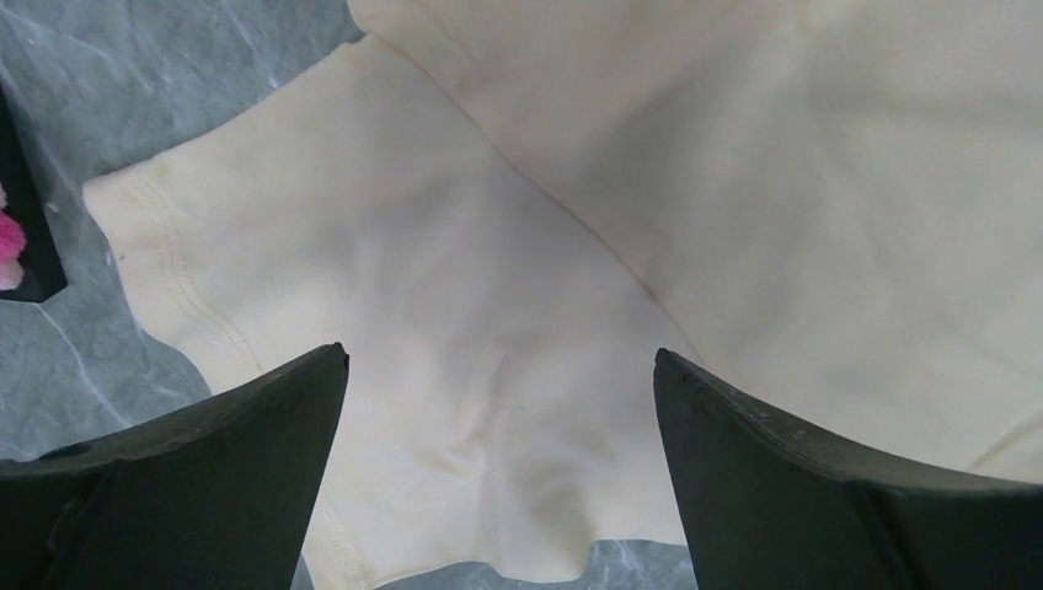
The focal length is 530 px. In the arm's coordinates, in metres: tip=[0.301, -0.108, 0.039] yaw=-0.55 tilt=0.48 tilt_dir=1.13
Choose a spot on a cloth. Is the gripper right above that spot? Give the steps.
Cloth: at (776, 148)
Spot straight below the gripper: (506, 319)
Gap right in the picture ~ 0.073 m
Gap up in the picture ~ 0.057 m
Picture right, in the arm's axes = (cos(yaw), sin(yaw)) = (cos(-0.55), sin(-0.55)) = (0.853, -0.523)
Picture up, in the arm's axes = (-sin(yaw), cos(yaw)) = (0.523, 0.853)
Move = gap right * picture right + gap up * picture up = 0.073 * (0.853, -0.523) + 0.057 * (0.523, 0.853) = (0.092, 0.010) m
Goal = tip + move = (0.301, -0.108) + (0.092, 0.010) = (0.393, -0.098) m
Distance to move = sqrt(0.092**2 + 0.010**2) = 0.093 m
Lined up (within 0.02 m)? 0.093 >= 0.02, so no
